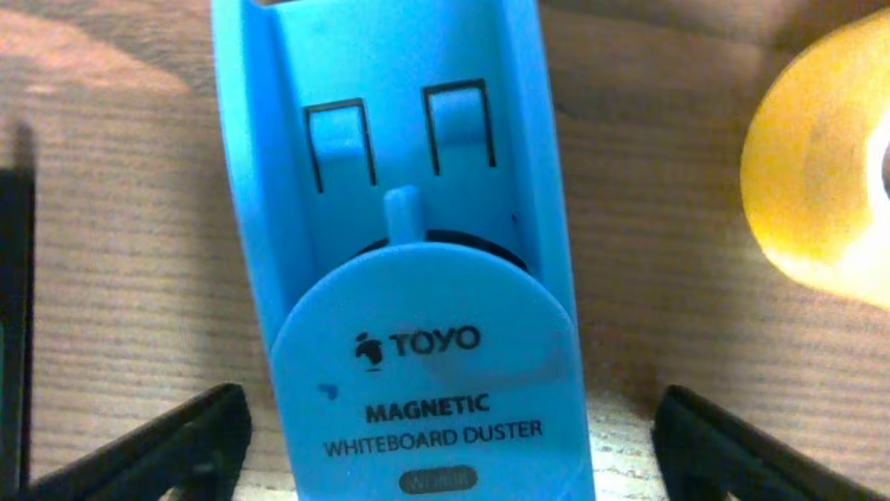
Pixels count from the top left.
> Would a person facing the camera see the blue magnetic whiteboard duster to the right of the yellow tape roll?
yes
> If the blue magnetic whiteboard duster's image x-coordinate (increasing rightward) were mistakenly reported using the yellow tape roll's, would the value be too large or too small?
too large
